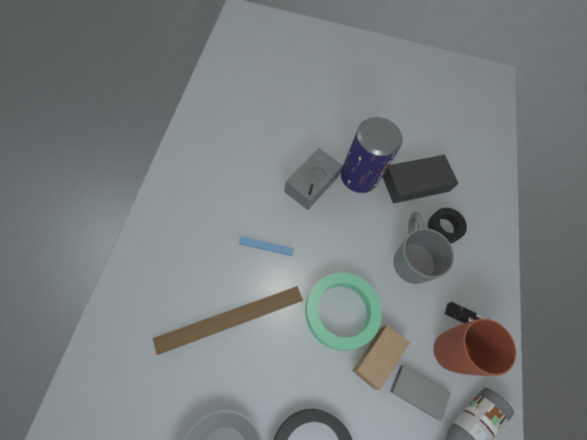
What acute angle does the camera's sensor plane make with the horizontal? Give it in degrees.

24 degrees.

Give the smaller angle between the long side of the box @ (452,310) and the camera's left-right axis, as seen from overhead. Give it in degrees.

25 degrees.

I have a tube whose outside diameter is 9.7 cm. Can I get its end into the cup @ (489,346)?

No.

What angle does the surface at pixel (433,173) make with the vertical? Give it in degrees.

90 degrees.

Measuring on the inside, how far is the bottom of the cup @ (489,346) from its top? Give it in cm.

9.2 cm.

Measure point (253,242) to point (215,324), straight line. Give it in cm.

13.0 cm.

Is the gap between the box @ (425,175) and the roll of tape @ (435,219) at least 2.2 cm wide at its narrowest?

Yes.

